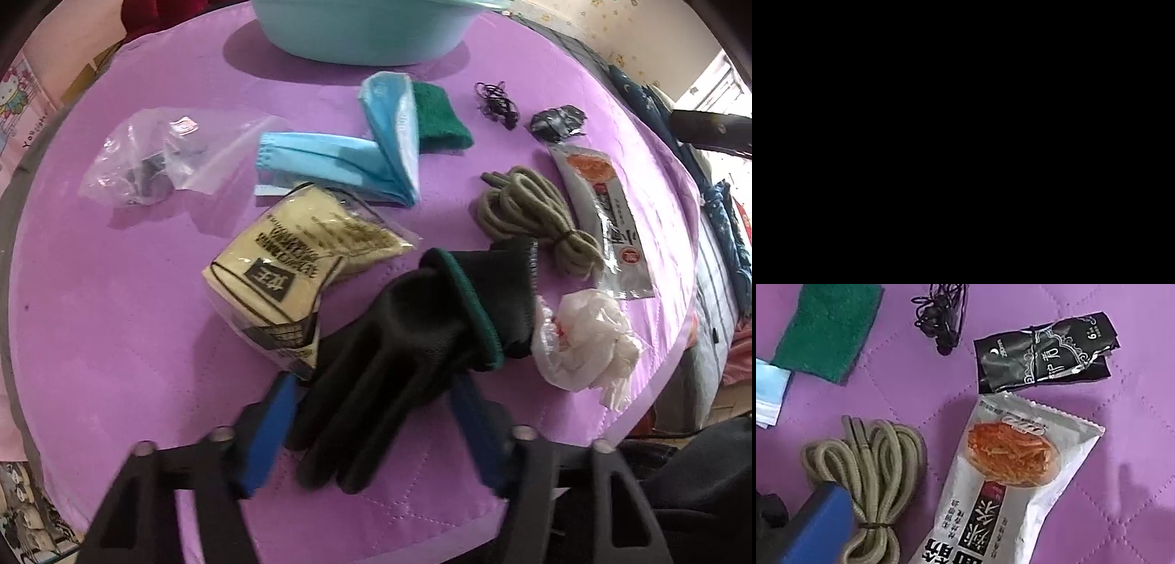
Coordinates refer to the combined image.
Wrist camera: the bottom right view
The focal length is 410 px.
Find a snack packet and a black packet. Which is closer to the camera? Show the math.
Snack packet: pixel (1000, 524), depth ≈ 19.3 cm
Black packet: pixel (1046, 351), depth ≈ 22.1 cm
Comparison: 19.3 < 22.1
Closer: snack packet
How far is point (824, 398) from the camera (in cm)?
24.1
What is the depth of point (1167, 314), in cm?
24.6
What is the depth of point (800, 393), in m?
0.24
